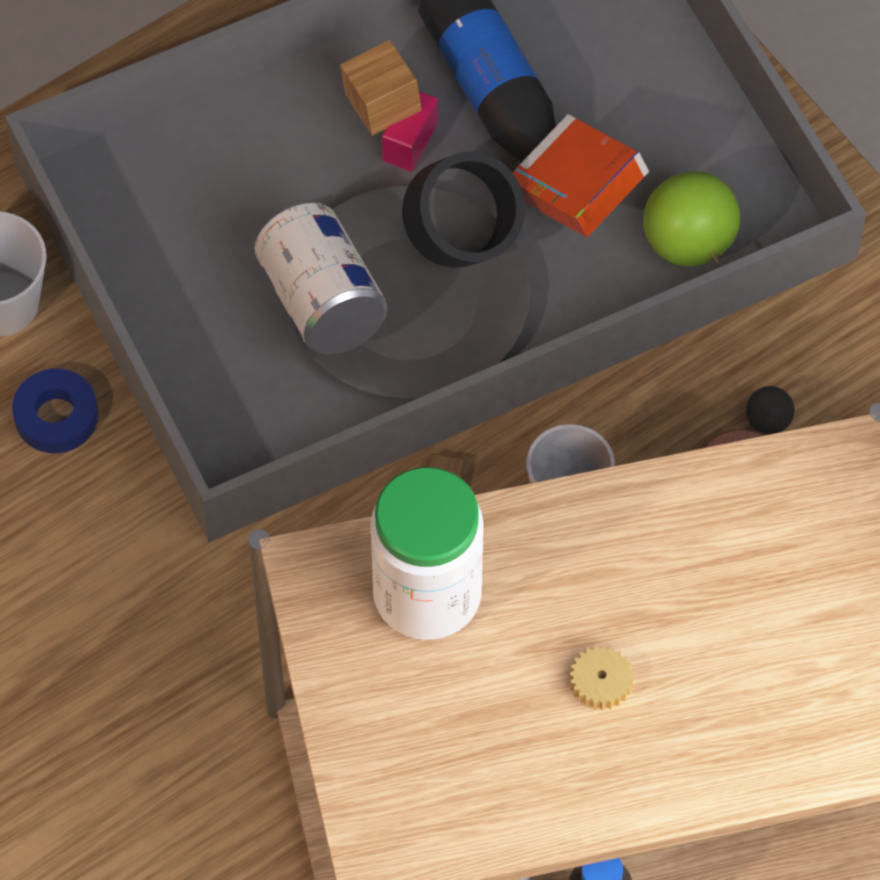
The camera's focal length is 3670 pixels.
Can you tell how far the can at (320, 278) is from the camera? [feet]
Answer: Looks like 9.7 ft.
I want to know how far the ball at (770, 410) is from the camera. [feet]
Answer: Roughly 9.8 ft from the viewpoint.
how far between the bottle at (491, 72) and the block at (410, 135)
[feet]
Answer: 0.3 ft or so.
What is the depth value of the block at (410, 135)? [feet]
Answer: About 10.2 ft.
